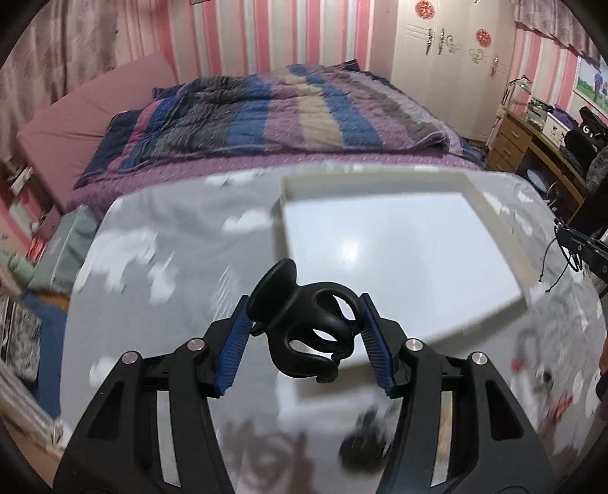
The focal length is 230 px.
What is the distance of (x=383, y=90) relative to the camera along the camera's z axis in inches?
56.09

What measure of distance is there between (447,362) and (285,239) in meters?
0.23

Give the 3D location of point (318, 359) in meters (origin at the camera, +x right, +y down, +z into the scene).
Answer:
(0.006, 0.048, 0.088)

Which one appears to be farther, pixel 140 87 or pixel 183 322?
pixel 140 87

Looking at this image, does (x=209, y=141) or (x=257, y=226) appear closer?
(x=257, y=226)

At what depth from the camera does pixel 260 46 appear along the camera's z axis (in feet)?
5.92

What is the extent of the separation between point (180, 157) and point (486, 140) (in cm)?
330.2

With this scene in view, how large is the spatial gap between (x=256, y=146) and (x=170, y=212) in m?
0.66

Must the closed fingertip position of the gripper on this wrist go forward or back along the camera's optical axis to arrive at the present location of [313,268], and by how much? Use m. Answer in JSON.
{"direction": "forward", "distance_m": 0.125}

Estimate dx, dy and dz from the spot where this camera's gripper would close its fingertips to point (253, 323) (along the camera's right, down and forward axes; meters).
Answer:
(-0.021, 0.000, -0.034)

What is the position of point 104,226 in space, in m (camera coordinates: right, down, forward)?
(-0.338, -0.027, 0.292)

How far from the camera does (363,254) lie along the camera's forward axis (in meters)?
0.27

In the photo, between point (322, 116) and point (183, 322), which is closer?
point (183, 322)

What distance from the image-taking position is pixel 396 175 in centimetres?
32.9

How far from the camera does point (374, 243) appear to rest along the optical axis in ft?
0.91

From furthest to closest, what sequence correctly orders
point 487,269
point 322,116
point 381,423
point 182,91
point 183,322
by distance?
1. point 182,91
2. point 322,116
3. point 487,269
4. point 183,322
5. point 381,423

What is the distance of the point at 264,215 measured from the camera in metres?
0.30

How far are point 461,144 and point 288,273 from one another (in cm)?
128.3

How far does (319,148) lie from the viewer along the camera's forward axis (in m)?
0.88

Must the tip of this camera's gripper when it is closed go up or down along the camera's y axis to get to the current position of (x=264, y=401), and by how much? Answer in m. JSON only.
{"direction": "down", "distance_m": 0.104}

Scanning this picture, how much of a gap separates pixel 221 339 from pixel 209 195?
0.962ft

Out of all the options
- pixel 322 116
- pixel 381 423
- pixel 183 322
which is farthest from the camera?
pixel 322 116

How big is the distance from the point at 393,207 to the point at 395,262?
0.10 metres

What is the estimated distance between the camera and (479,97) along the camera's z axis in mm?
1682

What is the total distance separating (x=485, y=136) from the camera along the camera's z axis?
2090 millimetres

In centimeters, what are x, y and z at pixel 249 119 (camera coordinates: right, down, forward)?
(-25.9, -60.0, 100.9)

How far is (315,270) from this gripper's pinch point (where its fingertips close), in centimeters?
12.4
